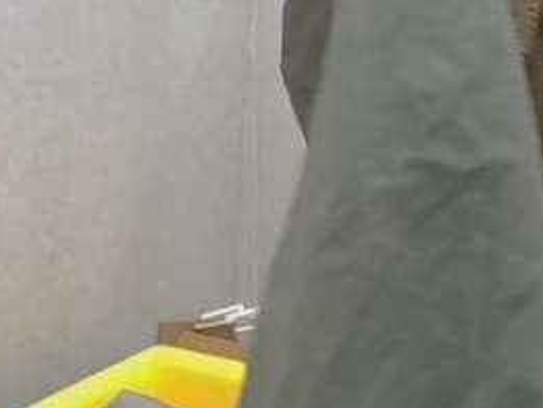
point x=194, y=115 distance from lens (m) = 2.64
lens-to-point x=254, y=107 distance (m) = 2.76
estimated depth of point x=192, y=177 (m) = 2.65
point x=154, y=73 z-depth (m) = 2.54
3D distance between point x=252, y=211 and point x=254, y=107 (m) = 0.34
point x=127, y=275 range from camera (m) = 2.49
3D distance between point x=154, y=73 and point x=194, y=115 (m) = 0.19
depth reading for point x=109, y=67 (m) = 2.43
